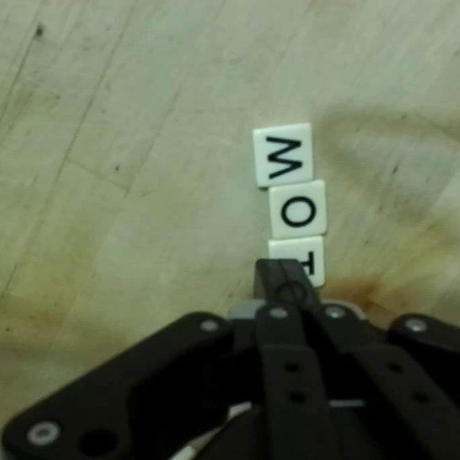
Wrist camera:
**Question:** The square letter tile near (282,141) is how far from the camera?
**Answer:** 15.9 centimetres

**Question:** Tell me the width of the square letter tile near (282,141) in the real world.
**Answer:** 1.8 centimetres

